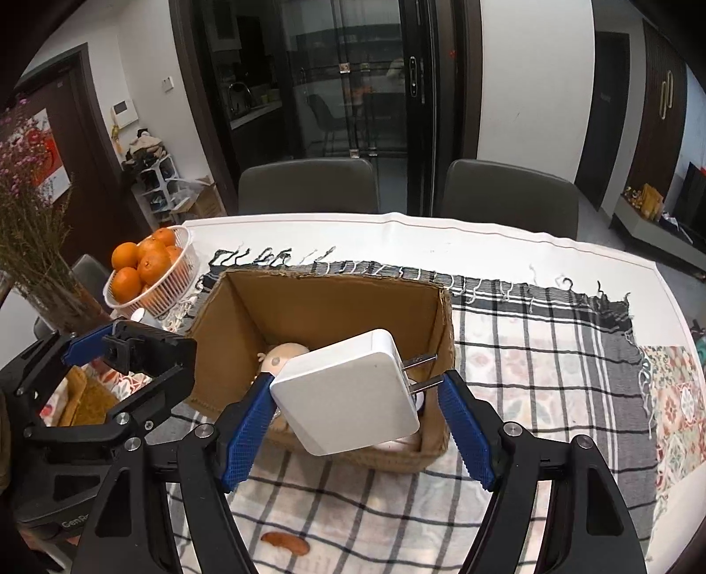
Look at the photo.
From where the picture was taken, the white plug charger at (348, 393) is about 10.1cm away.
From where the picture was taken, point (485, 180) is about 53.3cm away.
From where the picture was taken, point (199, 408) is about 18.1cm away.
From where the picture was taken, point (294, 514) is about 23.4cm away.
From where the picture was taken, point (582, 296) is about 37.9cm away.
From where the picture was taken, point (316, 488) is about 25.4cm away.
